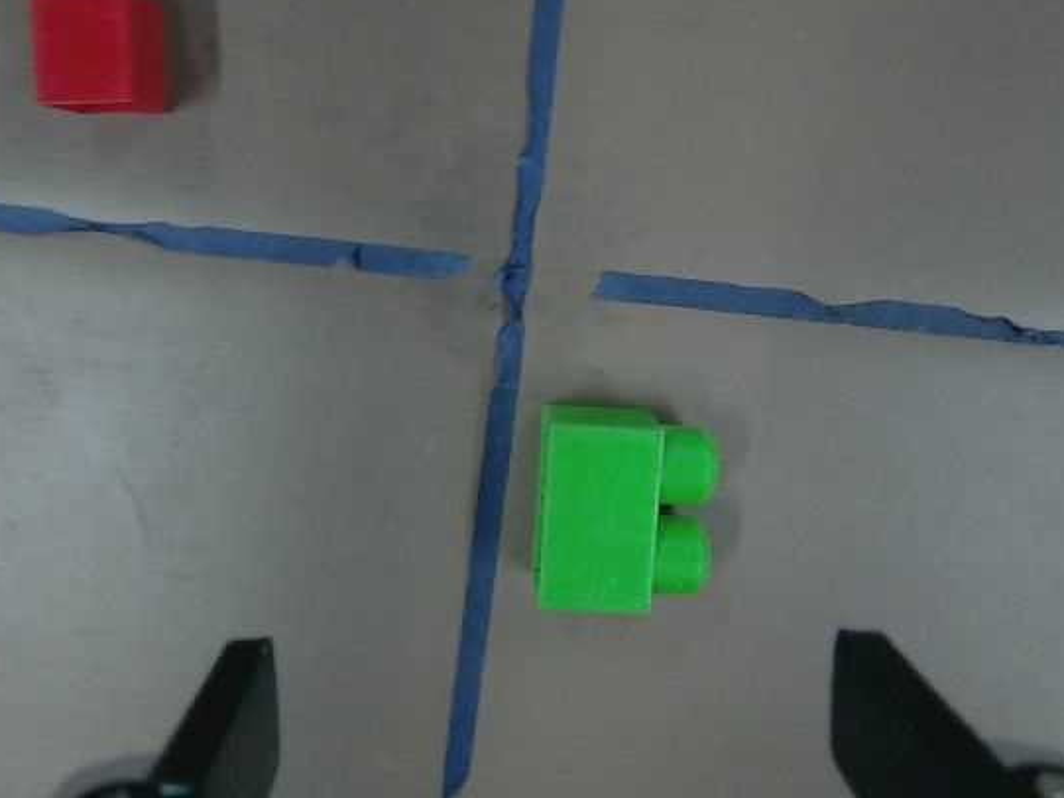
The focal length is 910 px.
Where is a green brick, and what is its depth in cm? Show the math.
Location: (610, 551)
Endpoints: (620, 612), (632, 409)
Size in the image = √((632 - 620)² + (612 - 409)²) = 203 px
True size ≈ 6.6 cm
Distance from the camera = focal length × true size / size in the image = 910 × 6.6 / 203 = 29.6 cm
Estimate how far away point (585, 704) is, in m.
0.341
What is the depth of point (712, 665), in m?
0.338
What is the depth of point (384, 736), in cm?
34.3
